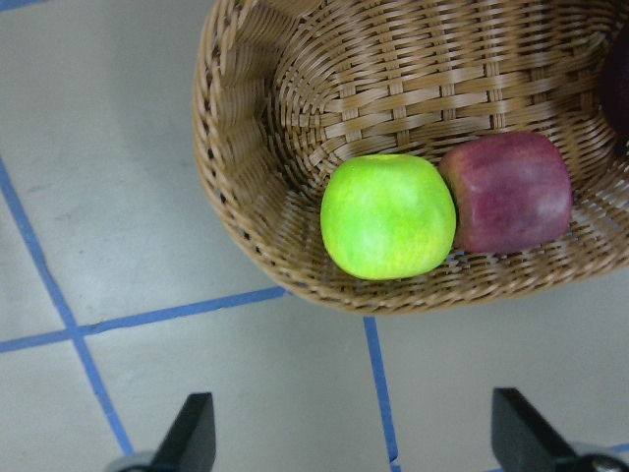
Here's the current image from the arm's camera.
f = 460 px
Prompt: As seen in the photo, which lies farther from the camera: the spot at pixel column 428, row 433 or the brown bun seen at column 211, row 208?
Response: I don't see the brown bun anywhere in the frame.

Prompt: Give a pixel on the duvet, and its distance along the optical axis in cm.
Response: I don't see the duvet anywhere in the frame.

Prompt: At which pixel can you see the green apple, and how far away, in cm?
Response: column 387, row 216, 25.1 centimetres

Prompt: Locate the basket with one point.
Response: column 237, row 196

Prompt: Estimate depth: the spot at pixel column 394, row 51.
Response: 29.1 centimetres

